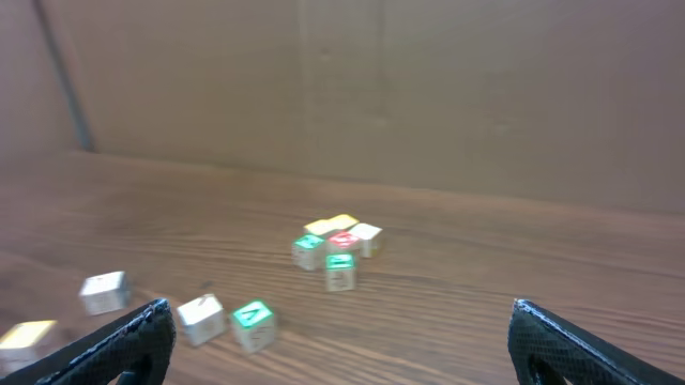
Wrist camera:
Q1. Operator check: the yellow block near column 25, row 335 left or right of TCP?
Options: left | right
A1. left

Q2. tcp to the white cube near column 105, row 292 along the approach axis, how far
Options: 38 millimetres | 118 millimetres | 67 millimetres | 208 millimetres
A2. 208 millimetres

Q3. gripper to the white cube near column 105, row 292: go left or go right?
Options: left | right
A3. left

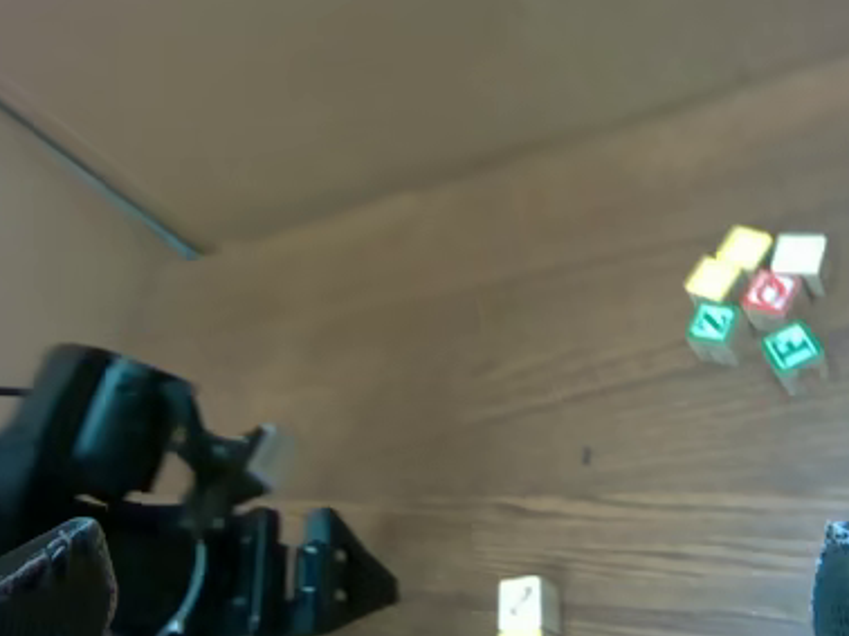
Q4. Operator check: the white block near column 526, row 592 left or right of TCP?
Options: right | left
A4. right

Q5. tcp to the white block near column 526, row 592 along the approach axis, how far
Options: 267 millimetres | 132 millimetres
A5. 267 millimetres

Q6. gripper to the green-faced block near column 717, row 322: go left or go right?
Options: left | right
A6. right

